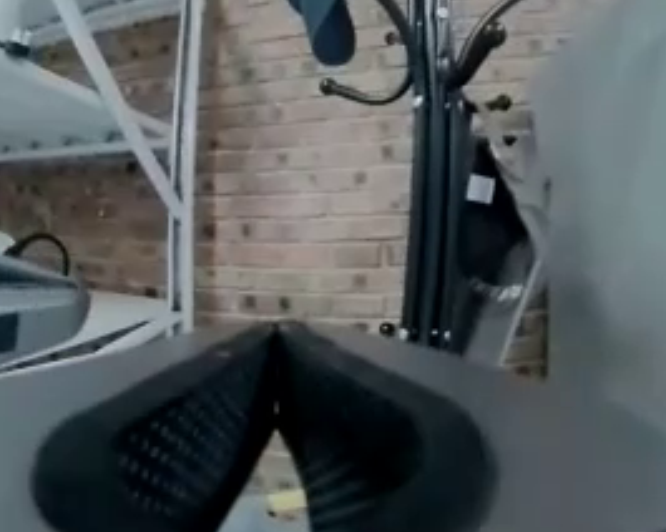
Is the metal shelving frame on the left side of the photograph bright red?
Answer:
No, it is white.
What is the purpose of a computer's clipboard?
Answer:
It temporarily holds copied or cut data so that it can be pasted elsewhere.
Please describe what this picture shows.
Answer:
The picture shows a dark coat rack with curved hooks and a white metal shelving frame in front of a brick wall, with two black gripper fingers in the foreground.
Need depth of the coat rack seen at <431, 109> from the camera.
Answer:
14.4 in
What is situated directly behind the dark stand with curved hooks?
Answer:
A brick wall.
